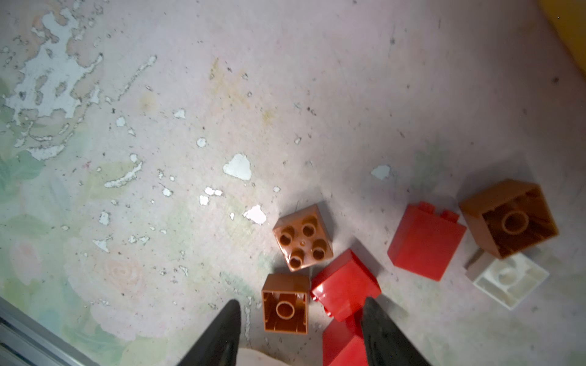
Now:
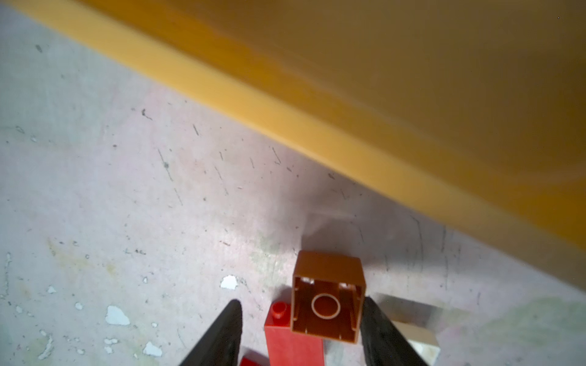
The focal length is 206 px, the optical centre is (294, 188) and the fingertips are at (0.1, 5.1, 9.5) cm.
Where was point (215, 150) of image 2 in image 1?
[445, 48]
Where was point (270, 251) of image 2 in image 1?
[436, 156]
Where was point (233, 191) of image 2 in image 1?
[438, 89]
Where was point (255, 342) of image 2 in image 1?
[370, 237]
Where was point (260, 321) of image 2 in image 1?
[388, 217]
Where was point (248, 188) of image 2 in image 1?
[452, 93]
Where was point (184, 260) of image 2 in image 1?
[351, 135]
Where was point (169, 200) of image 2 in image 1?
[374, 74]
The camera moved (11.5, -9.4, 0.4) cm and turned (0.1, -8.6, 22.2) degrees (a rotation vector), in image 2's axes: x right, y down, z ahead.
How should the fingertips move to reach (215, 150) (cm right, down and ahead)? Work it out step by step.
Match in image 1: (445, 48)
Lens distortion: small
Without the rotation = (445, 48) rotated by (-0.1, 8.6, -22.2) degrees = (422, -25)
Disparity in x = 422 - 215 = 207 px
Pixels from centre = 422 - 294 = 128 px
Depth = (focal length * move right - pixels from centre * move ahead) / disparity = (206 * 11.5 - 128 * 0.4) / 207 = (2369 - 51.2) / 207 = 2317.8 / 207 = 11.2 cm
Right of the camera ~ -4.3 cm
Down from the camera ~ -1.9 cm
From the fingertips = (right, down, depth) - fingertips = (-4.3, -1.9, 11.2) - (0.1, 5.1, 9.5) = (-4.4, -7.0, 1.7) cm
If I closed now, would that point be between the fingertips? no
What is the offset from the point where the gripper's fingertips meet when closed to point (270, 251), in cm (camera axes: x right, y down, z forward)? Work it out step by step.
Match in image 1: (436, 156)
Lens distortion: small
Without the rotation = (436, 156) rotated by (-0.1, 8.6, -22.2) degrees = (460, 89)
Disparity in x = 460 - 270 = 190 px
Pixels from centre = 460 - 294 = 166 px
Depth = (focal length * move right - pixels from centre * move ahead) / disparity = (206 * 11.5 - 166 * 0.4) / 190 = (2369 - 66.4) / 190 = 2302.6 / 190 = 12.1 cm
Right of the camera ~ -1.4 cm
Down from the camera ~ 3.5 cm
From the fingertips = (right, down, depth) - fingertips = (-1.4, 3.5, 12.1) - (0.1, 5.1, 9.5) = (-1.5, -1.6, 2.6) cm
If I closed now, would that point be between the fingertips? no
